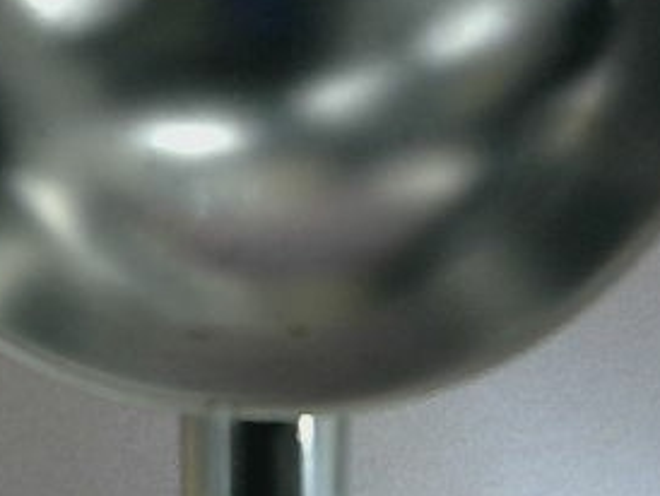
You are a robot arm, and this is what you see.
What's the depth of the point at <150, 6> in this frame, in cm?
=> 11.7
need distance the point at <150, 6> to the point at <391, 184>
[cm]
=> 3.2
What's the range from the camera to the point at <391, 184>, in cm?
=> 12.2
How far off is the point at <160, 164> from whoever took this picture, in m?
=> 0.118
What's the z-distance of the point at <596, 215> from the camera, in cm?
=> 12.3
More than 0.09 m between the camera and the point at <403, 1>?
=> Yep
